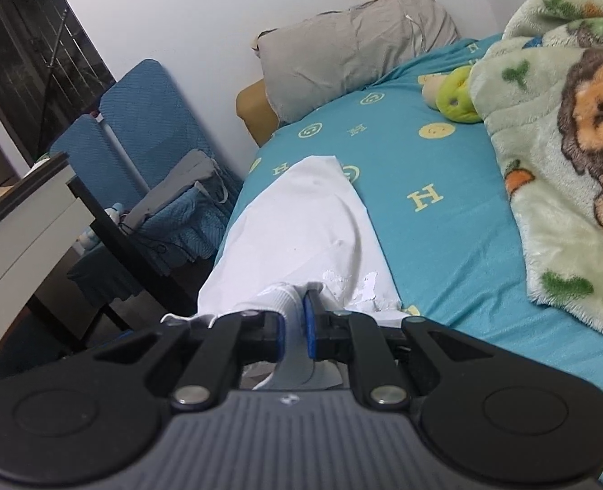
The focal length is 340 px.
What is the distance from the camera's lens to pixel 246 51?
1.11 meters

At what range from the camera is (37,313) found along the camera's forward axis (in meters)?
1.09

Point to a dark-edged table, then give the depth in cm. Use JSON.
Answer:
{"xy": [6, 228], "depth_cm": 48.6}

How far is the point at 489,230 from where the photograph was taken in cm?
32.4

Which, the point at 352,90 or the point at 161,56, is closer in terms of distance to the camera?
the point at 352,90

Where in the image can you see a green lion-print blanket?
[580, 119]

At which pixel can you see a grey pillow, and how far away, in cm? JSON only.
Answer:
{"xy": [354, 51], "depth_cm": 90.5}

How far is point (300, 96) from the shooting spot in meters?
1.01

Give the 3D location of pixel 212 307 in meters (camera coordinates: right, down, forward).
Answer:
(-0.131, 0.093, 0.483)

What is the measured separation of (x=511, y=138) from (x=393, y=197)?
187mm

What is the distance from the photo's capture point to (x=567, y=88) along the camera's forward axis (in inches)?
9.07

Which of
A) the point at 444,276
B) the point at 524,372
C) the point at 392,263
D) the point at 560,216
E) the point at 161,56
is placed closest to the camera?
the point at 524,372

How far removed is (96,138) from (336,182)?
129.7 centimetres

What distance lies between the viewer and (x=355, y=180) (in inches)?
22.05

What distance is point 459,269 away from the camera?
12.01 inches

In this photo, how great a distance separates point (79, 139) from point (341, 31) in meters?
1.23

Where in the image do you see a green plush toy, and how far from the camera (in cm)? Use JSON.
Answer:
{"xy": [455, 94], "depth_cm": 52.1}

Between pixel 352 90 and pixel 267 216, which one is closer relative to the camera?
pixel 267 216

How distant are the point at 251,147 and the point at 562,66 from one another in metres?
1.22

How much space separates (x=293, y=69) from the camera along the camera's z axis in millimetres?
982

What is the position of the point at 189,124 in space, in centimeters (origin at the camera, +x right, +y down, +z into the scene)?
(-45.1, -48.3, 124.4)
